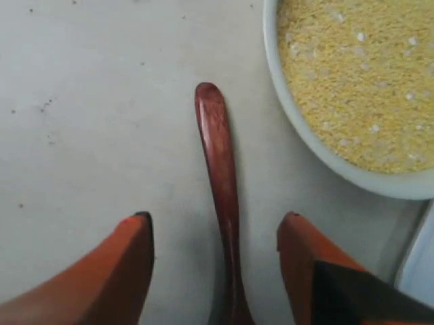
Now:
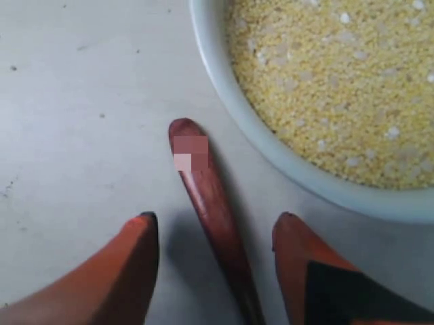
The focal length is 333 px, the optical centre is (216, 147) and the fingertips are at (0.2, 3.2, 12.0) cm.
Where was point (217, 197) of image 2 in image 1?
[225, 153]
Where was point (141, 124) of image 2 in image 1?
[173, 78]
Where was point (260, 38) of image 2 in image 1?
[295, 35]
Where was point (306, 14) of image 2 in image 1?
[333, 26]
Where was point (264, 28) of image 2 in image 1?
[300, 27]
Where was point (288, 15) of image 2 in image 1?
[320, 22]
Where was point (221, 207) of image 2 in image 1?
[227, 162]
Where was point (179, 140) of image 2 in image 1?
[204, 102]
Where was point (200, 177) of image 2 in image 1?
[215, 135]
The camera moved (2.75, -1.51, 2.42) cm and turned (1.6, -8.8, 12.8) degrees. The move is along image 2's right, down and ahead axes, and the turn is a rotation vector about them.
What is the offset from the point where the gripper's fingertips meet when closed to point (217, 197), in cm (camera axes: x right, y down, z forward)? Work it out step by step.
Same point in image 1: (225, 153)
Lens distortion: small
With the camera's turn undone = (225, 153) rotated by (-1.6, 8.8, -12.8) degrees = (279, 154)
Disparity in x = 279 - 217 = 62 px
Pixels from centre = 279 - 216 = 63 px
Depth = (focal length * move right - pixels from centre * move ahead) / disparity = (333 * 2.75 - 63 * 2.42) / 62 = (915.75 - 152.46) / 62 = 763.29 / 62 = 12.3 cm
Right of the camera = (x - centre x) * depth / focal length = (217 - 216) * 12.3 / 333 = 0.0 cm
Down from the camera = (y - centre y) * depth / focal length = (197 - 147) * 12.3 / 333 = 1.8 cm
From the fingertips = (right, down, depth) - fingertips = (0.0, 1.8, 12.3) - (0.2, 3.2, 12.0) = (-0.2, -1.4, 0.3) cm
Between the fingers? maybe
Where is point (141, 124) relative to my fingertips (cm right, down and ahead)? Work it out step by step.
Same point in image 1: (173, 78)
Lens distortion: small
With the camera's turn undone = (173, 78) rotated by (-1.6, 8.8, -12.8) degrees = (211, 94)
Disparity in x = 211 - 141 = 70 px
Pixels from centre = 211 - 216 = -5 px
Depth = (focal length * move right - pixels from centre * move ahead) / disparity = (333 * 2.75 - (-5) * 2.42) / 70 = (915.75 - (-12.1)) / 70 = 927.85 / 70 = 13.3 cm
Right of the camera = (x - centre x) * depth / focal length = (141 - 216) * 13.3 / 333 = -3.0 cm
Down from the camera = (y - centre y) * depth / focal length = (124 - 147) * 13.3 / 333 = -0.9 cm
From the fingertips = (right, down, depth) - fingertips = (-3.0, -0.9, 13.3) - (0.2, 3.2, 12.0) = (-3.2, -4.1, 1.3) cm
Between the fingers? no
